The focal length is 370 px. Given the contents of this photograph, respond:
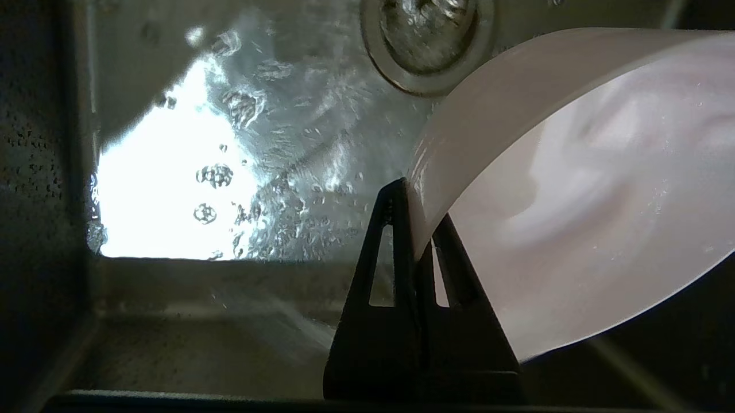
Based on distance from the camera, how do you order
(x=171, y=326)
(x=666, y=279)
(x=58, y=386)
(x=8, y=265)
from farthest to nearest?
(x=171, y=326) > (x=58, y=386) > (x=8, y=265) > (x=666, y=279)

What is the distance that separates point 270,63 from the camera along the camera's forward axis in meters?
0.276

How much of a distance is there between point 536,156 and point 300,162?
202 mm

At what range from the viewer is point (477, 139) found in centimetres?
8.9

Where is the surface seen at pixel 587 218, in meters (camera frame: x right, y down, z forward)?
(0.095, 0.004, 0.161)

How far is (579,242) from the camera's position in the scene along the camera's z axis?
0.534 feet

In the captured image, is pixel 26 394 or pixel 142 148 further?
pixel 142 148

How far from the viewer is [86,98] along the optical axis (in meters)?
0.244

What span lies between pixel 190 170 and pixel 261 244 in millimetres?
84

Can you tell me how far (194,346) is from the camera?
29.3cm

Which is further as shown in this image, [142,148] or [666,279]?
[142,148]

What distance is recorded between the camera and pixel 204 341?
0.299 metres

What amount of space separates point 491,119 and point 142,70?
0.842ft

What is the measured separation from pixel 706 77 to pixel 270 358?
0.305 metres

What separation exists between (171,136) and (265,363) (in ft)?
0.616

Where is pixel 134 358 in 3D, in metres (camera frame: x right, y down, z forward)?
(-0.177, 0.112, 0.274)

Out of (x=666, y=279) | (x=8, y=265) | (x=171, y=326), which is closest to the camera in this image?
(x=666, y=279)

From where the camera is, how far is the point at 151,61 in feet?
0.826

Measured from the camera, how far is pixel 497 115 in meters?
0.089

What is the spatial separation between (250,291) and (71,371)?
133mm

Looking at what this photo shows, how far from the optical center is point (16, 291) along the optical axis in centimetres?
19.7

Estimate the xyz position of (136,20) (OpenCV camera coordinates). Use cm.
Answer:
(-15.4, -12.4, 24.2)

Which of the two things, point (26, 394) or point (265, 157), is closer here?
point (26, 394)
